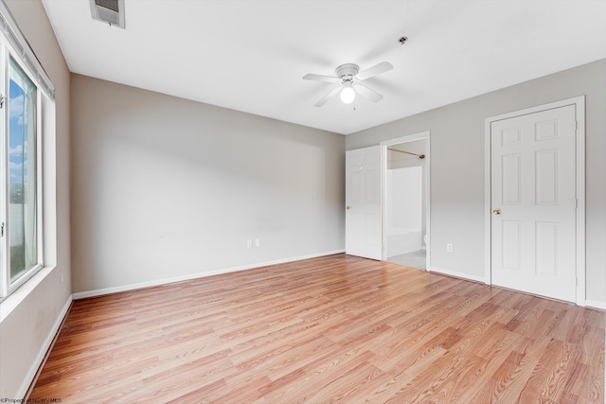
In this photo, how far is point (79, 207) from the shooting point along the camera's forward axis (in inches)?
106

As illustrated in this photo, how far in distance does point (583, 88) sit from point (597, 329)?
2.25 metres

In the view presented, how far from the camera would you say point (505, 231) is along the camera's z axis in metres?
3.00

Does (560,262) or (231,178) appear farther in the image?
(231,178)

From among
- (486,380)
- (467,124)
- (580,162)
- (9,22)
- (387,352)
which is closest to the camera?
(9,22)

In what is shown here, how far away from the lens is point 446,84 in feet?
9.50

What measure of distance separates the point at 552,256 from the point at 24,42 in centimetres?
464

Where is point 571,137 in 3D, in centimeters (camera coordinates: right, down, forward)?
(272, -65, 254)

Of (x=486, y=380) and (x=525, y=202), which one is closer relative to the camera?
(x=486, y=380)

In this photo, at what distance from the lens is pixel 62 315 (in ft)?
7.13

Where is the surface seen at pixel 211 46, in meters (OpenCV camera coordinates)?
(-0.81, -1.37, 2.21)

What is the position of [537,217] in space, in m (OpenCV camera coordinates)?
(2.59, 0.17, 2.77)

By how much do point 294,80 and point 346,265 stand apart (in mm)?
2838

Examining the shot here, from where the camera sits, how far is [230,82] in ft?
9.46

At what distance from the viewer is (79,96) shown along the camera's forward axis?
8.86 ft

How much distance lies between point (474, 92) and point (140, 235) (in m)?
4.45

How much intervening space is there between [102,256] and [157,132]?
1.57 metres

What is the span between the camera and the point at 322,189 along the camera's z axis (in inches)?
187

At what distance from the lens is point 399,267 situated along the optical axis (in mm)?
3967

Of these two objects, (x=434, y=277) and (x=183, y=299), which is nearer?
(x=183, y=299)

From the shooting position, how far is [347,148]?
509cm

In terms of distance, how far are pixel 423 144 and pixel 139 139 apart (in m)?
5.36

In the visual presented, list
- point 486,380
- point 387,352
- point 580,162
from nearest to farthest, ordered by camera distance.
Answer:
point 486,380, point 387,352, point 580,162
